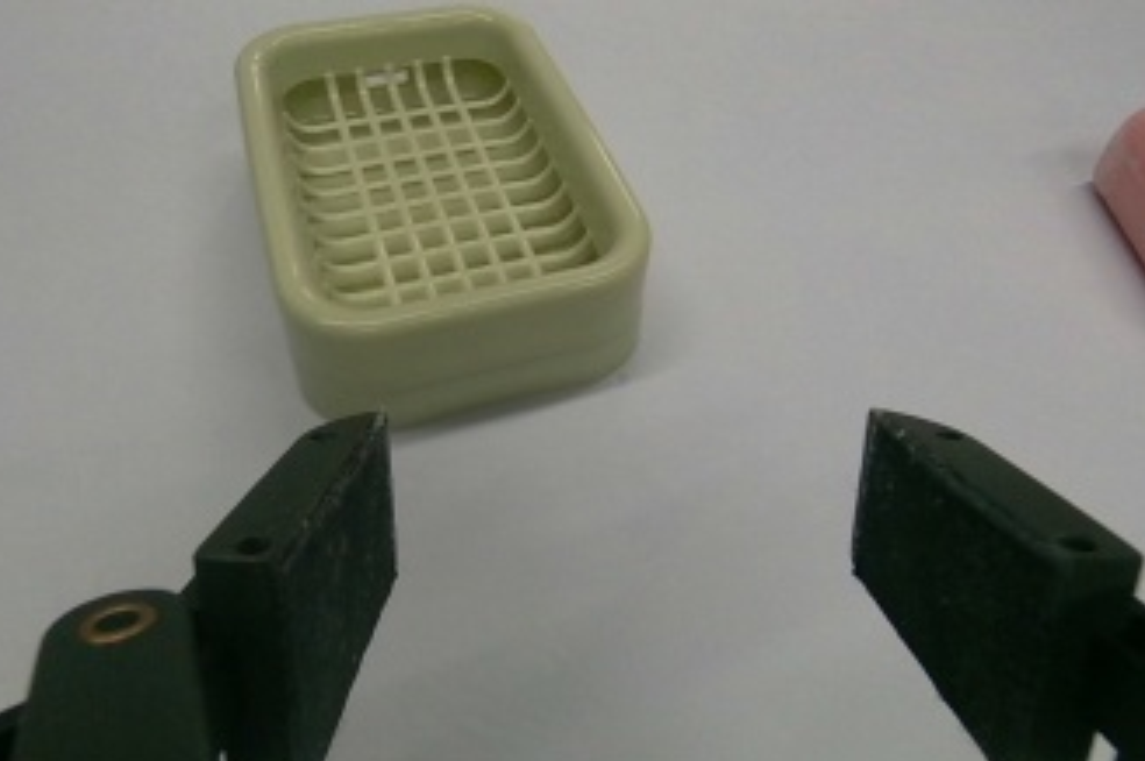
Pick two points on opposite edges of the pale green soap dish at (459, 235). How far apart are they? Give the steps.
Real span ≈ 8.3 cm
Edges: (270, 241), (615, 169)
Span in the image = √((615 - 270)² + (241 - 169)²) = 352 px
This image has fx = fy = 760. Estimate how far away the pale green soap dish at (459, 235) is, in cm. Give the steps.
Depth = focal length × real span / span in the image = 760 × 8.3 / 352 = 17.9 cm
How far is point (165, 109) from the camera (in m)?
0.243
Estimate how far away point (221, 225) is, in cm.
21.5
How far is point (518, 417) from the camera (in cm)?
18.2
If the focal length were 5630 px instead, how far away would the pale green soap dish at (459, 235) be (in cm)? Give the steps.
Depth = focal length × real span / span in the image = 5630 × 8.3 / 352 = 132.8 cm
